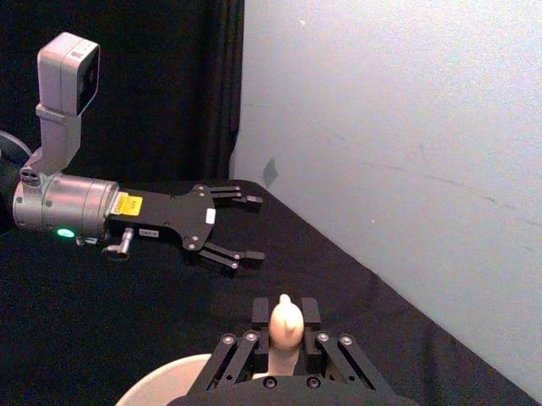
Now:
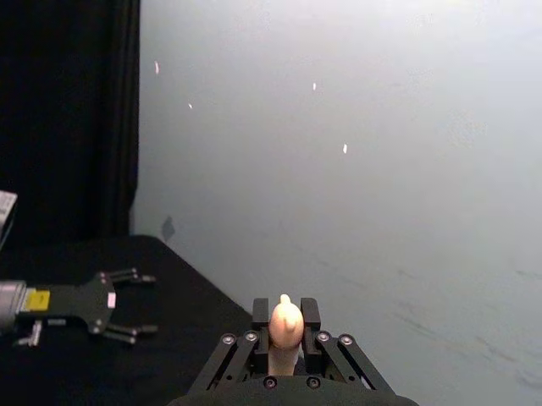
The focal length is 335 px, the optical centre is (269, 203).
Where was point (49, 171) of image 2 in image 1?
[156, 108]
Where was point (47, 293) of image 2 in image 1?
[140, 199]
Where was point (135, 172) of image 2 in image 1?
[237, 113]
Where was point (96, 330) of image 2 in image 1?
[191, 246]
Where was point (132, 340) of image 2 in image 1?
[234, 265]
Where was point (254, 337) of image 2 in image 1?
on the gripper
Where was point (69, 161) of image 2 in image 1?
[174, 99]
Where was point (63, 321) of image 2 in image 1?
[156, 233]
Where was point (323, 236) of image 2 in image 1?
[494, 162]
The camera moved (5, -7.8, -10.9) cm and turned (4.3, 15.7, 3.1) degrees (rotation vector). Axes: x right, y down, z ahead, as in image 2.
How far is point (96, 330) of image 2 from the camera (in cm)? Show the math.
Match in image 1: (191, 246)
Lens distortion: small
Corrected for the turn = (191, 246) rotated by (-4.3, -15.7, -3.1) degrees = (86, 286)
Shift in y = 286 - 330 = -44 px
Pixels from centre = 286 - 203 = 83 px
Depth = (focal length × move down - pixels from centre × move ahead) / shift = (335 × (-7.8) - 83 × (-10.9)) / (-44) = (-2613 - (-904.7)) / (-44) = -1708.3 / (-44) = 38.8 cm
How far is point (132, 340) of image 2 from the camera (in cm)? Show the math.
Match in image 1: (234, 265)
Lens distortion: small
Corrected for the turn = (234, 265) rotated by (-4.3, -15.7, -3.1) degrees = (139, 301)
Shift in y = 301 - 340 = -39 px
Pixels from centre = 301 - 203 = 98 px
Depth = (focal length × move down - pixels from centre × move ahead) / shift = (335 × (-7.8) - 98 × (-10.9)) / (-39) = (-2613 - (-1068.2)) / (-39) = -1544.8 / (-39) = 39.6 cm
